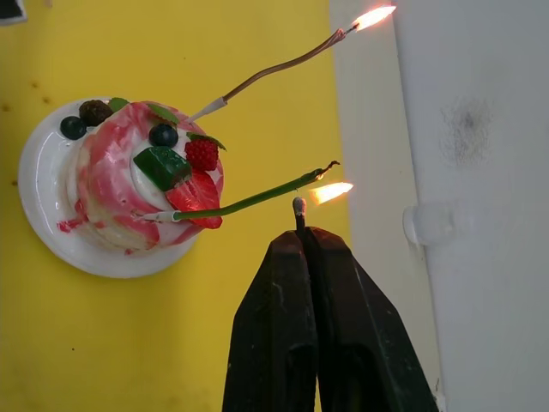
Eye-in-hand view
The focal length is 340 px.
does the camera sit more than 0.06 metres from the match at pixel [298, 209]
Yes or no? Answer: Yes.
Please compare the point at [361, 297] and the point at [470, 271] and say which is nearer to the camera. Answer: Going with the point at [361, 297].
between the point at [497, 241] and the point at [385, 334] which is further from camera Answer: The point at [497, 241] sits farther back.
